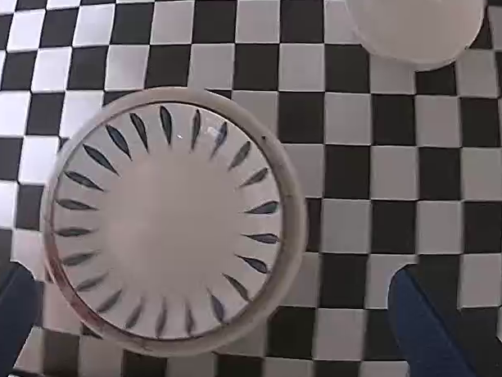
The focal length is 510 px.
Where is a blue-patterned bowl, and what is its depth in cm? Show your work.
Pixel: (174, 206)
Endpoints: (79, 315), (269, 132)
Span in pixels = sqrt((269 - 79)^2 + (315 - 132)^2) = 264 px
Real span: about 22.1 cm
Depth = focal length * real span / span in pixels = 510 * 22.1 / 264 = 42.7 cm
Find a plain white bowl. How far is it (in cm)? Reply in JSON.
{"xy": [416, 2], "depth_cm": 41.1}
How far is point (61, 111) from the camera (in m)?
0.490
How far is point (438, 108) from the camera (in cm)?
43.1
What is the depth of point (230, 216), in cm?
41.9
